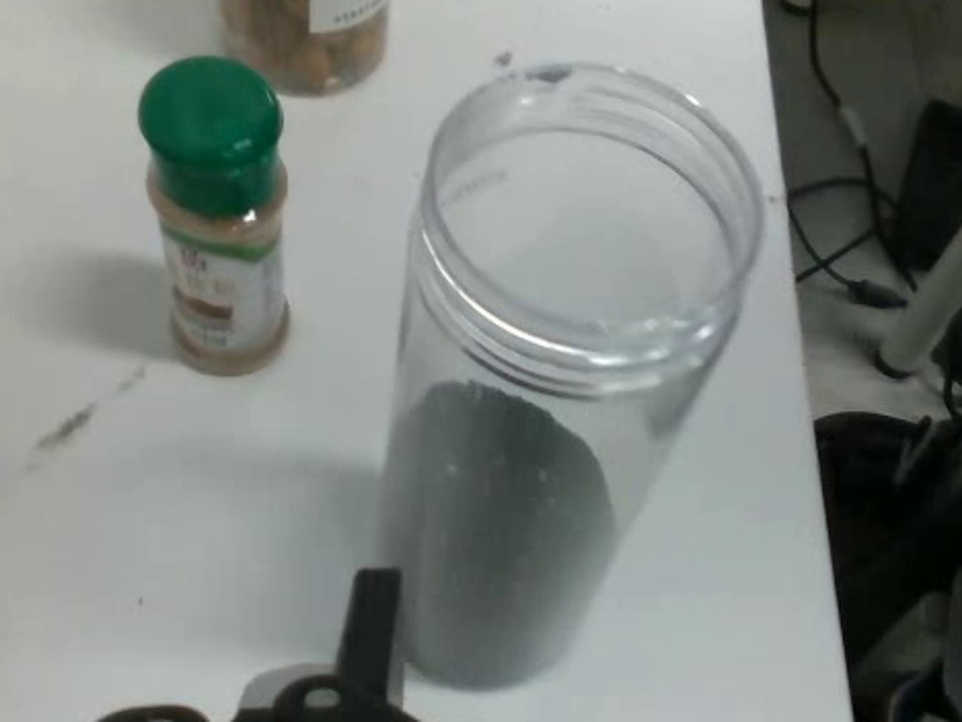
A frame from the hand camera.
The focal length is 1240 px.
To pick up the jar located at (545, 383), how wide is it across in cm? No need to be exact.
roughly 6 centimetres
